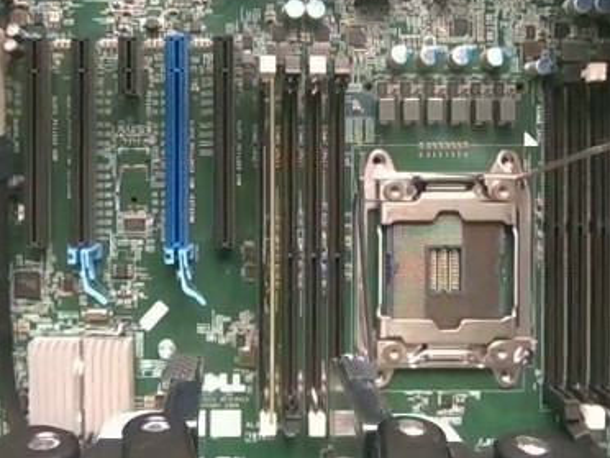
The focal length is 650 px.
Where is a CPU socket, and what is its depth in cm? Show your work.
Location: (443, 260)
Edges: (447, 173), (447, 368)
Apparent size = 368 − 173 = 195 px
True size ≈ 8.5 cm
Distance from the camera = focal length × true size ÷ apparent size = 650 × 8.5 ÷ 195 = 28.3 cm
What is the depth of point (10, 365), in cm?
28.4
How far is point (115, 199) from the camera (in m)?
0.29
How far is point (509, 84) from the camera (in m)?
0.28
